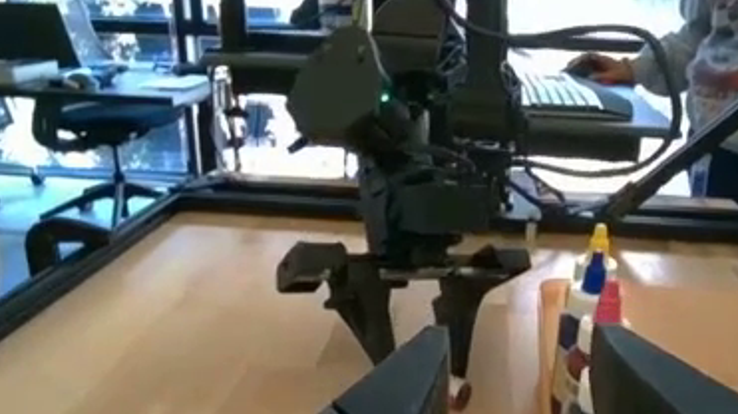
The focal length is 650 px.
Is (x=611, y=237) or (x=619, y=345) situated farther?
(x=611, y=237)

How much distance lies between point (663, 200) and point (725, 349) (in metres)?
0.37

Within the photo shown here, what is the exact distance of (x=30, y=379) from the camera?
460 mm

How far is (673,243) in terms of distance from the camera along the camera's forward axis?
0.70 m

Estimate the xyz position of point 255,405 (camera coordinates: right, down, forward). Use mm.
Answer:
(-73, 130, 427)

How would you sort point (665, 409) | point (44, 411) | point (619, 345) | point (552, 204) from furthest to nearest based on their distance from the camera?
point (552, 204), point (44, 411), point (619, 345), point (665, 409)

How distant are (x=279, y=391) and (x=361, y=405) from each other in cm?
38.6

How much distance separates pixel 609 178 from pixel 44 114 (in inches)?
100.43

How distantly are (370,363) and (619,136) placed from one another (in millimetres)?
670

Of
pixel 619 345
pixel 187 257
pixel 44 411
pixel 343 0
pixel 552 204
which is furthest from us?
pixel 343 0

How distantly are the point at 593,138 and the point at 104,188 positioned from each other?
2.72 metres

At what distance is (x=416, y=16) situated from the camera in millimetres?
497

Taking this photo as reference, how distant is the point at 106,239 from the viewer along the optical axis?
65.5cm

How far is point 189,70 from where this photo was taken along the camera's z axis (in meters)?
2.41

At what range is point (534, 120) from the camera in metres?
1.01

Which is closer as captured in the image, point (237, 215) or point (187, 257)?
point (187, 257)

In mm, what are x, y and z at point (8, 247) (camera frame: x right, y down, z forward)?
(-1549, 183, 2968)

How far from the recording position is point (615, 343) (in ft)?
0.30

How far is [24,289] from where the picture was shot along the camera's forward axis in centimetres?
56.1

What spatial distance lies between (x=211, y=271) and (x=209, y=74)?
0.59 metres

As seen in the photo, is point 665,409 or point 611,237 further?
point 611,237

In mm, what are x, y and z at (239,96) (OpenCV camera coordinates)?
(-214, -185, 1132)

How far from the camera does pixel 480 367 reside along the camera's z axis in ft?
1.52
